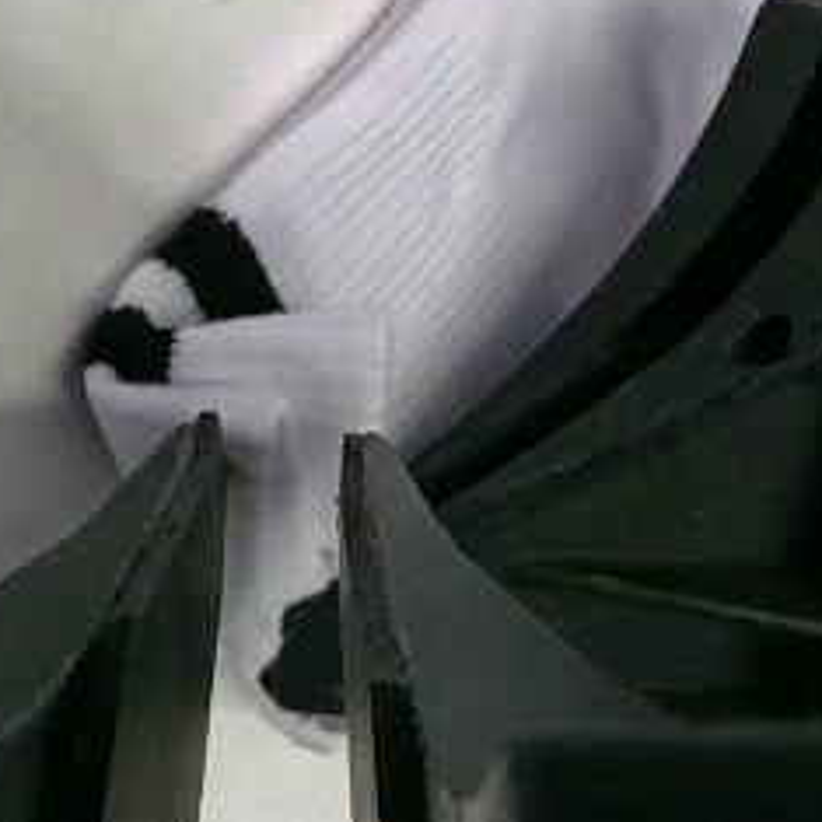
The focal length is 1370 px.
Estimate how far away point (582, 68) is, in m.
0.221
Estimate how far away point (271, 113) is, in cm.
18.1
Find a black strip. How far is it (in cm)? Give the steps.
Pixel: (124, 341)
Opposite edges: (85, 346), (173, 346)
Apparent span = 173 - 85 = 88 px
Actual span: about 1.1 cm
Depth = focal length * actual span / apparent span = 1370 * 1.1 / 88 = 17.1 cm
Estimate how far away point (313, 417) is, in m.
0.171
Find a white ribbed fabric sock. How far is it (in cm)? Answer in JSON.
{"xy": [473, 166], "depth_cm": 20.8}
